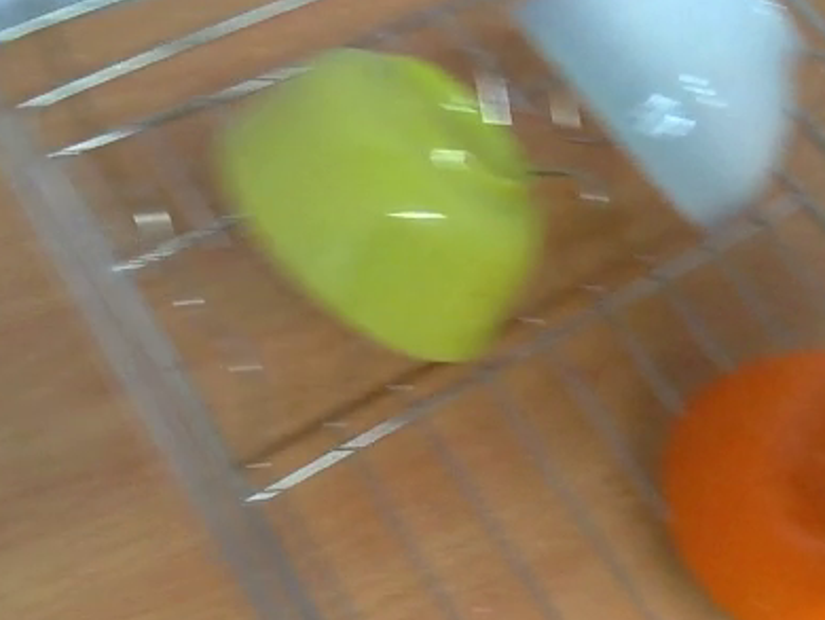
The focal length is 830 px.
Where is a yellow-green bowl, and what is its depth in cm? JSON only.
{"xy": [364, 170], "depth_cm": 23.6}
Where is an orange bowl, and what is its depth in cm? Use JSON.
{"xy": [787, 460], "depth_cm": 26.8}
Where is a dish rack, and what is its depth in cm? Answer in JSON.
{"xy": [438, 534], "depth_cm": 32.3}
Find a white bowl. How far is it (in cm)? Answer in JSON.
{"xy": [680, 51], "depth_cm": 27.0}
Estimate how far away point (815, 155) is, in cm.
41.6
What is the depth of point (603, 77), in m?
0.273
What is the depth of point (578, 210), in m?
0.387
